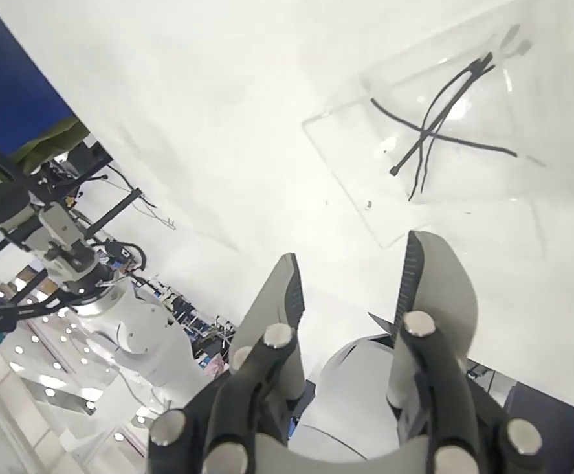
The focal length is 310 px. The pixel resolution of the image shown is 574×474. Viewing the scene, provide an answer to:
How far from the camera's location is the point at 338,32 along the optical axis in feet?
0.479

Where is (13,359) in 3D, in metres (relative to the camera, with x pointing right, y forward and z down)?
(-4.067, 4.849, 1.806)

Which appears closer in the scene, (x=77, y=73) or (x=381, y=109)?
(x=381, y=109)

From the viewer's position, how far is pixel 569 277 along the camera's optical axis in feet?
0.501

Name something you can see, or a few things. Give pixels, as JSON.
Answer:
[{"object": "zip ties", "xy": [432, 124]}, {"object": "flat clear tray", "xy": [341, 174]}]

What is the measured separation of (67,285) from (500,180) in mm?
459

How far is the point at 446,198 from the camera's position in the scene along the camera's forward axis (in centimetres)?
17.1

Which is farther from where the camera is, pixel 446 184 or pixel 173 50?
pixel 173 50

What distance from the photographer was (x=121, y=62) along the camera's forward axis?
0.971 feet

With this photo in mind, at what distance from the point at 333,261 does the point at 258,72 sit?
18.9cm

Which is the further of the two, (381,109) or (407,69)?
(381,109)

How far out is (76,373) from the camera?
5.005 meters

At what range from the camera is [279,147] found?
0.240 metres

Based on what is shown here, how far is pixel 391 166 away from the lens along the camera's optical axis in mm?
181

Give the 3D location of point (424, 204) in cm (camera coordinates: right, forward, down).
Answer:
(8.7, 18.6, -2.1)

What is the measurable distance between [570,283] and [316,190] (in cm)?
18.0

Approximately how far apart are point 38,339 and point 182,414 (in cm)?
640.9

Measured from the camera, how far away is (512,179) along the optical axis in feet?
0.452
